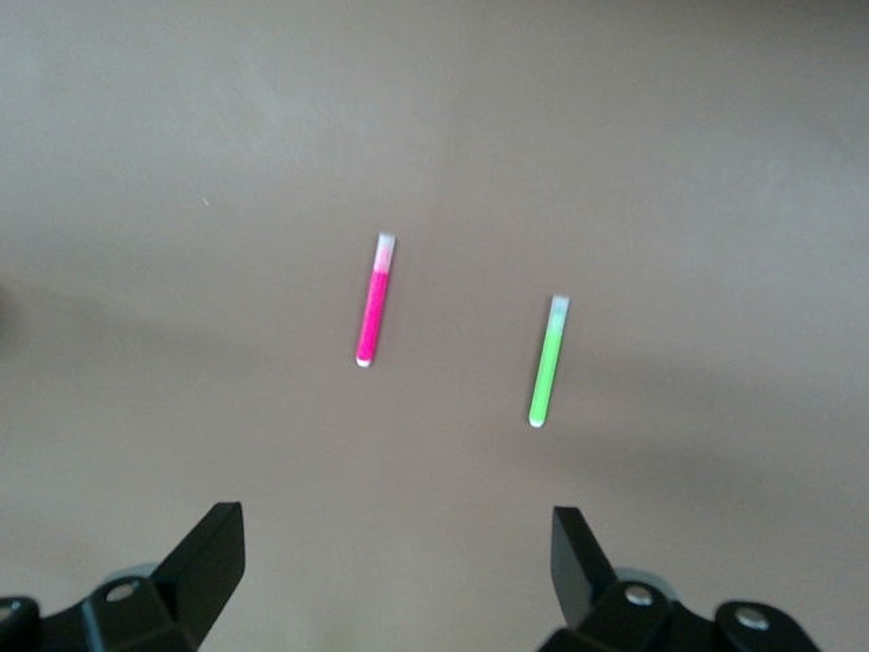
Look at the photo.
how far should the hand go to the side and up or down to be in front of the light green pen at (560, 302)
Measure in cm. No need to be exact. right: 13 cm, up: 4 cm
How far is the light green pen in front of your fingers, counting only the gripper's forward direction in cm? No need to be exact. 35 cm
